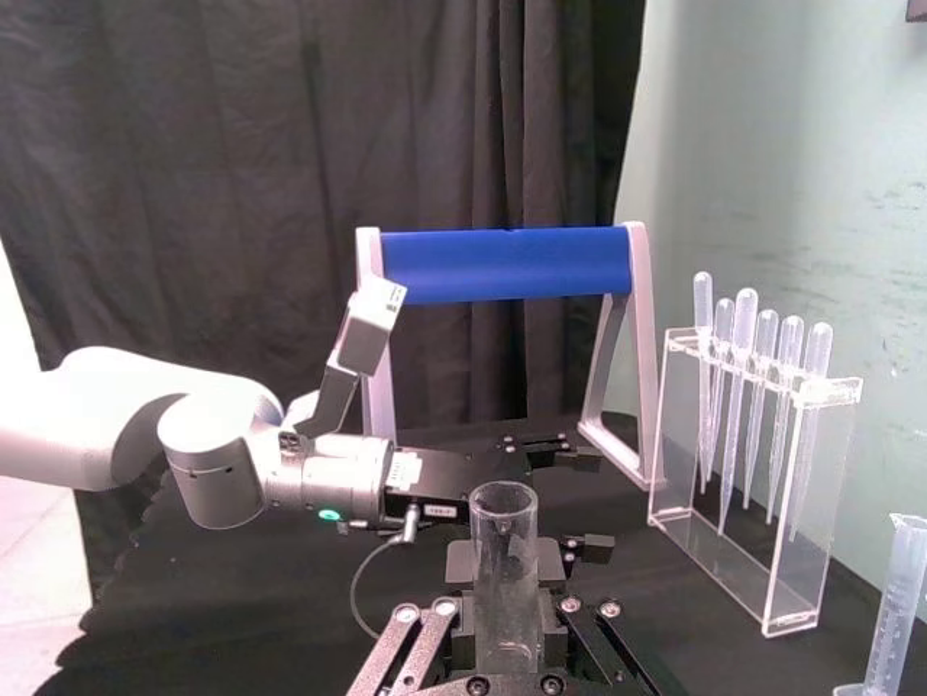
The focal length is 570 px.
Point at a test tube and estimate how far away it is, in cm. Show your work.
Position in the image: (503, 506)
Edges: (473, 578), (538, 576)
Apparent span = √((538 − 473)² + (578 − 576)²) = 65 px
Actual span ≈ 1.7 cm
Depth = focal length × actual span ÷ apparent span = 570 × 1.7 ÷ 65 = 14.9 cm
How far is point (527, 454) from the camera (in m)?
0.410
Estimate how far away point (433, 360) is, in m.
1.143
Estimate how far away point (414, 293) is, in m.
0.538
